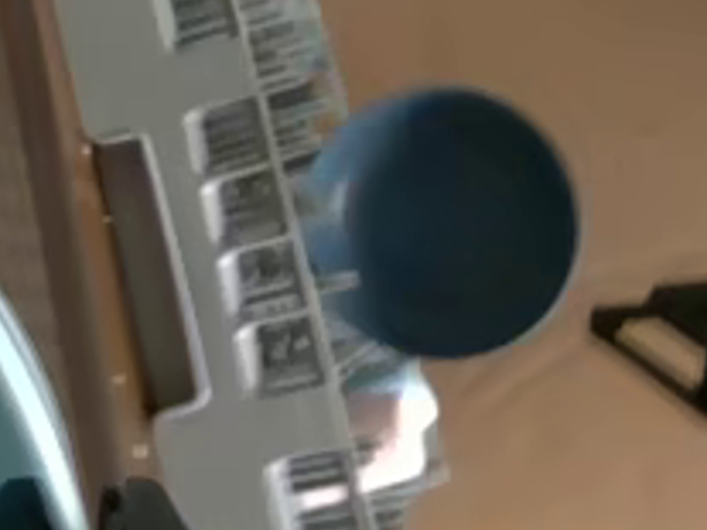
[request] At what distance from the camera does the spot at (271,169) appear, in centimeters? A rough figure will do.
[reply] ~60 centimeters.
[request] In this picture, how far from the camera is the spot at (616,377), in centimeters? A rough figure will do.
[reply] ~113 centimeters.
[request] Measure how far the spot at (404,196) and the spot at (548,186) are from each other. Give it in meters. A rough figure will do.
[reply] ~0.11 meters.
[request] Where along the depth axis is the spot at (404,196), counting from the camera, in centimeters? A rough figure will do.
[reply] ~88 centimeters.
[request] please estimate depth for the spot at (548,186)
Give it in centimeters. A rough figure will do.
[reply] ~82 centimeters.
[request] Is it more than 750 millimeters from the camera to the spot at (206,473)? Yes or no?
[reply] No.
